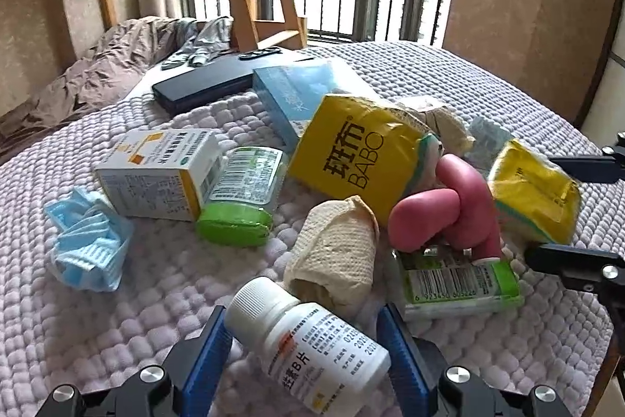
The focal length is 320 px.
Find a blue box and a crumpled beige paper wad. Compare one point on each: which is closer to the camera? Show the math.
Blue box: at (300, 89), depth ~ 20.4 cm
Crumpled beige paper wad: at (336, 253), depth ~ 11.4 cm
Compare the depths: 11.4 < 20.4
Closer to the camera: crumpled beige paper wad
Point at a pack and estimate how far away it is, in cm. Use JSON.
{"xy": [536, 192], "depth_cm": 13.3}
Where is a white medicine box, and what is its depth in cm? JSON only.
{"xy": [161, 174], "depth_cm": 14.0}
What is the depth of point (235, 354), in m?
0.12
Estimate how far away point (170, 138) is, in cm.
15.5
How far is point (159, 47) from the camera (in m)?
1.45
